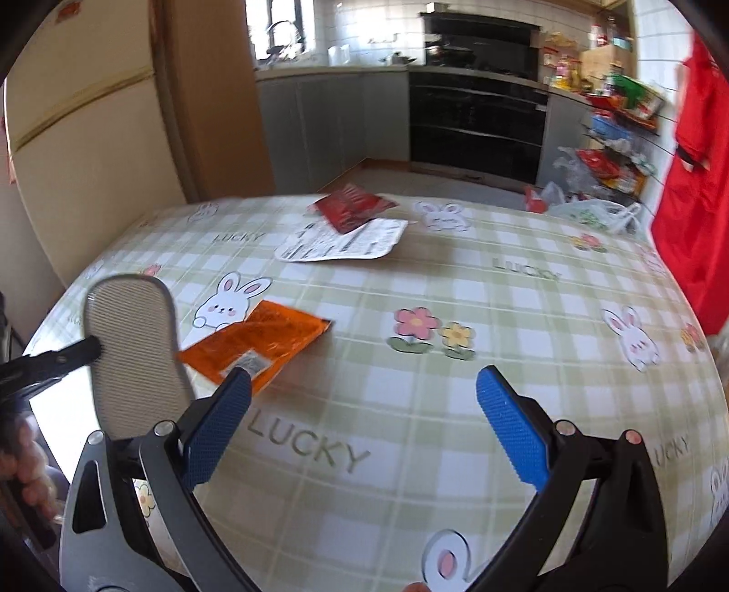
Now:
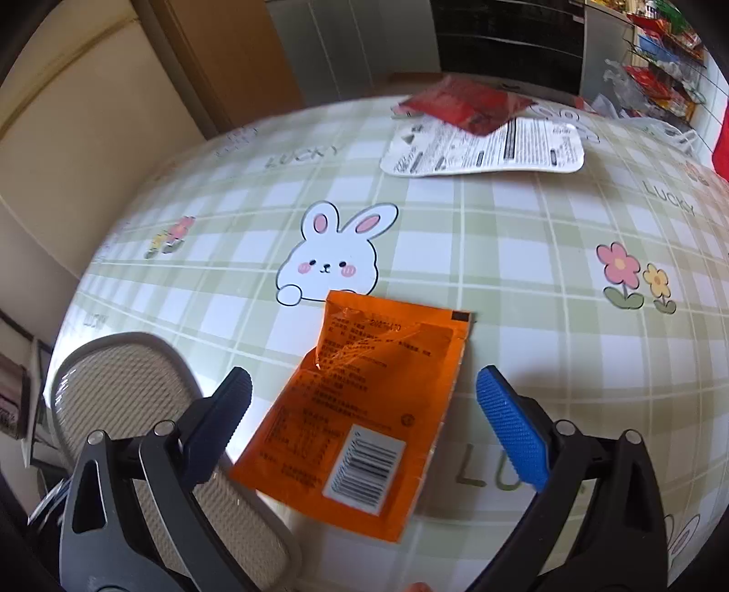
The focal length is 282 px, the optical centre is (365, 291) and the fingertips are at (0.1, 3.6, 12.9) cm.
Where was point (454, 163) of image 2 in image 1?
[313, 254]
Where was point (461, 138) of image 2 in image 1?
[331, 235]
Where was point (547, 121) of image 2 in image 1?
[394, 220]
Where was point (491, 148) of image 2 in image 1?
[340, 243]
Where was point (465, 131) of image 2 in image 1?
[336, 230]
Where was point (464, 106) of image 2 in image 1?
[343, 210]
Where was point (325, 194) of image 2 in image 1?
[237, 267]
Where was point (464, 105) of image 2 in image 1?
[344, 210]
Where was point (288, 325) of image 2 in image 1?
[193, 337]
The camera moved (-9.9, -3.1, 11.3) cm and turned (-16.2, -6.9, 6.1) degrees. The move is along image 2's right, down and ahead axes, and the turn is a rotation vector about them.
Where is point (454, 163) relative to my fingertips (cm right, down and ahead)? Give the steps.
Same point in image 1: (313, 254)
Lens distortion: too large to triangulate
Depth by eye ≈ 19.1 cm
Right of the camera ≈ 6.8 cm
Down from the camera ≈ -9.8 cm
From the fingertips = (right, down, depth) − fingertips = (6.8, -9.8, 19.1) − (0.1, 3.6, 12.9) = (6.7, -13.4, 6.2) cm
Would closing now pinch that exact spot? no
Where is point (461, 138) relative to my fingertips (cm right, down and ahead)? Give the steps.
Same point in image 1: (331, 235)
Lens distortion: too large to triangulate
Depth by eye ≈ 21.1 cm
Right of the camera ≈ 8.5 cm
Down from the camera ≈ -13.6 cm
From the fingertips = (right, down, depth) − fingertips = (8.5, -13.6, 21.1) − (0.1, 3.6, 12.9) = (8.4, -17.2, 8.2) cm
Would closing now pinch that exact spot? no
